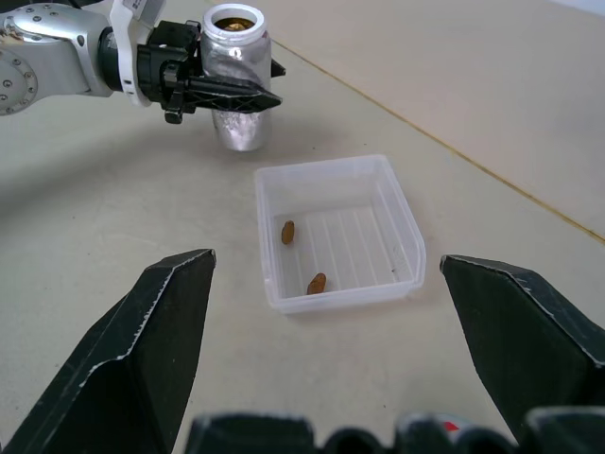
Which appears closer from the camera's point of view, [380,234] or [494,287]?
[494,287]

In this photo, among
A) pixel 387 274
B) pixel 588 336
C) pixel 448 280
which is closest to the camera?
pixel 588 336

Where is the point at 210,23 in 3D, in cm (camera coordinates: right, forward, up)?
(-6.6, 28.3, 15.5)

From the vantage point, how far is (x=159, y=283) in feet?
0.236

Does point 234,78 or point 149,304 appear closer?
point 149,304

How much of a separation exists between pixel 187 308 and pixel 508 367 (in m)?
0.068

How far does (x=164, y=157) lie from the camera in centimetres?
35.0

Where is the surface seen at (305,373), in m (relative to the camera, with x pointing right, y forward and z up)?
(0.005, 0.220, -0.087)

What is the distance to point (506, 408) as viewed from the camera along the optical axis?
0.075 m

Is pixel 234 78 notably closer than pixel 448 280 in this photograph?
No

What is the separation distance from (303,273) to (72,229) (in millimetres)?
191

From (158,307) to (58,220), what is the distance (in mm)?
294

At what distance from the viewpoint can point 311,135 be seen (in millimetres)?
367

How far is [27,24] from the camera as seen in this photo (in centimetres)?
26.7

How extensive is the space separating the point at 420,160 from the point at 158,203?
9.24 inches

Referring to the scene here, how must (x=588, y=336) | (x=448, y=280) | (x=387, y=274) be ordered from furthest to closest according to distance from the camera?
(x=387, y=274) → (x=448, y=280) → (x=588, y=336)

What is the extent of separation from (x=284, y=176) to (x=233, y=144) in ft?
0.249

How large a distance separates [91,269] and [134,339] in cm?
24.9

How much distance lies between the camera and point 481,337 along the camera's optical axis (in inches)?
3.32

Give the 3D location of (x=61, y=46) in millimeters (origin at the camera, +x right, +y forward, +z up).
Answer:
(-173, 273, 133)

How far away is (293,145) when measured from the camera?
359 mm

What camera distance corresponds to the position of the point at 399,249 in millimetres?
270

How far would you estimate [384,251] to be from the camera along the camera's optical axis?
0.279 m
